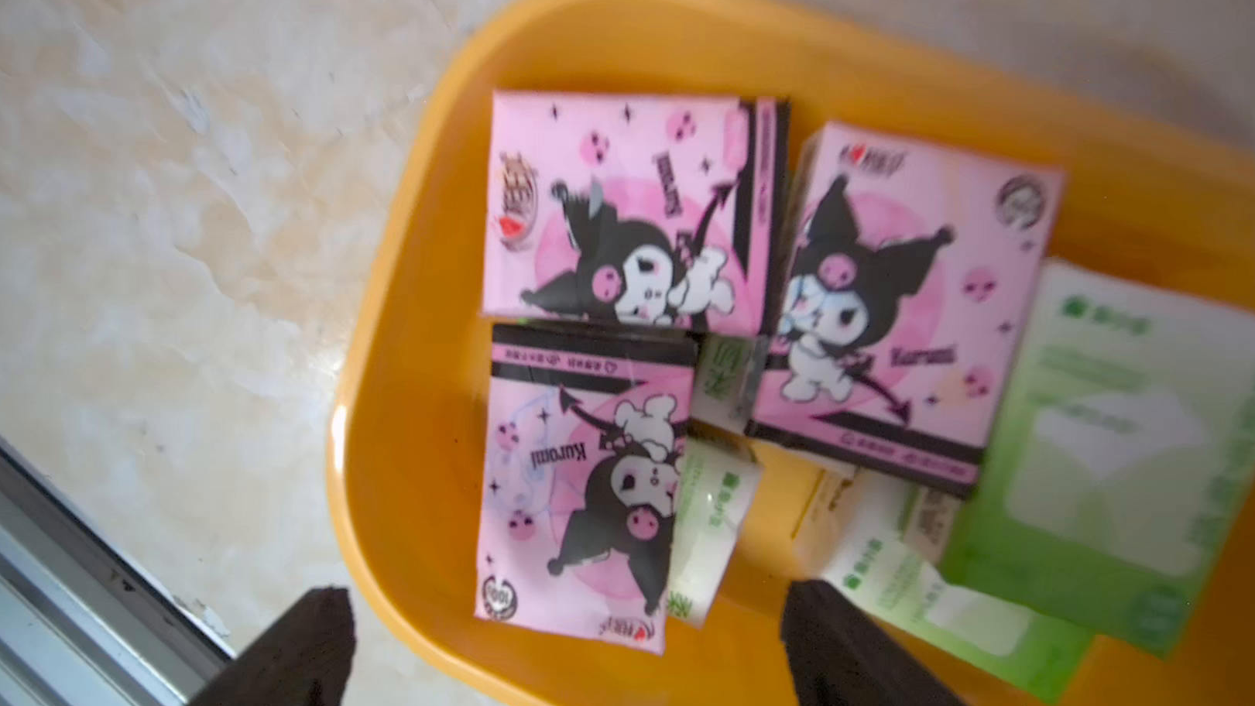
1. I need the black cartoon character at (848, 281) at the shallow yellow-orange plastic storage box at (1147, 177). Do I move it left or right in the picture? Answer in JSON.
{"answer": "right"}
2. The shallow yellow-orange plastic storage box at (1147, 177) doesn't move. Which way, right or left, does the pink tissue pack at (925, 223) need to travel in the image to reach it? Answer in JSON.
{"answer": "right"}
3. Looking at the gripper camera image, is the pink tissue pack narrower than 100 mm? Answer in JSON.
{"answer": true}
